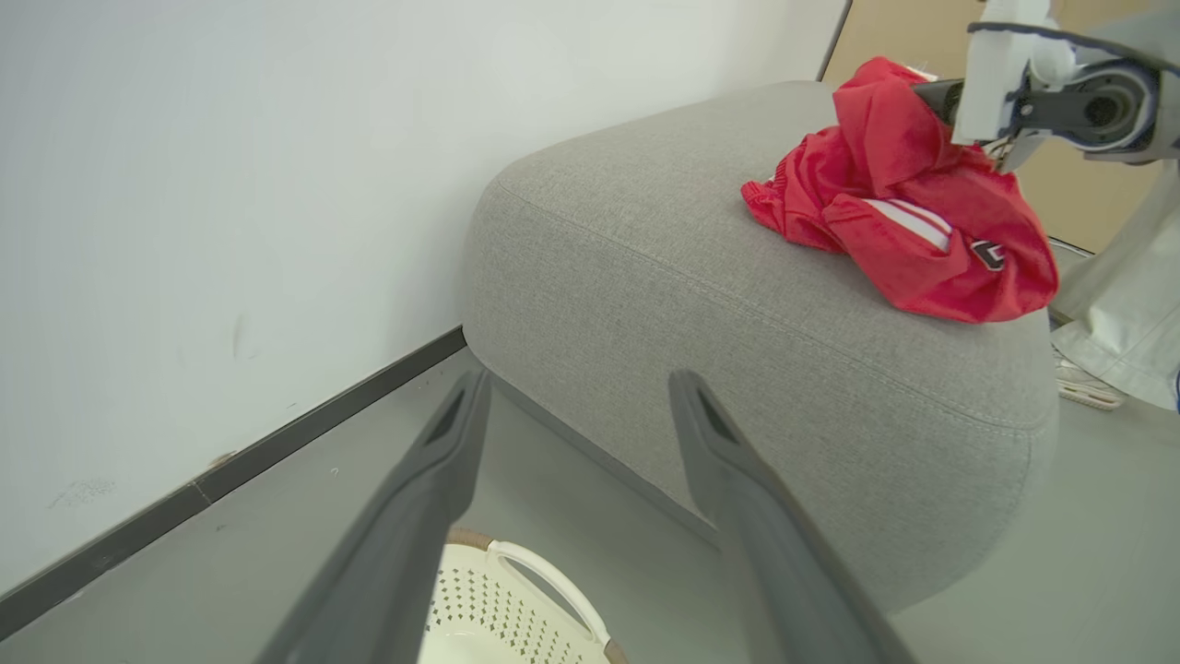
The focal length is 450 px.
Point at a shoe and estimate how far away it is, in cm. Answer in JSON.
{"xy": [1087, 389], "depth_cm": 81.2}
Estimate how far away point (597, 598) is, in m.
0.468
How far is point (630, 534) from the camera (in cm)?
52.9
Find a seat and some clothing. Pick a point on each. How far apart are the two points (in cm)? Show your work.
Seat: at (738, 324), depth ≈ 33.8 cm
Clothing: at (908, 222), depth ≈ 28.1 cm
Gap in the image plane ≈ 11.3 cm
Depth gap = 33.8 − 28.1 = 5.7 cm
Distance = √(gap in the image plane² + depth gap²) = √(11.3² + 5.7²) = 12.7 cm
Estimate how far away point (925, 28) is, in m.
1.148
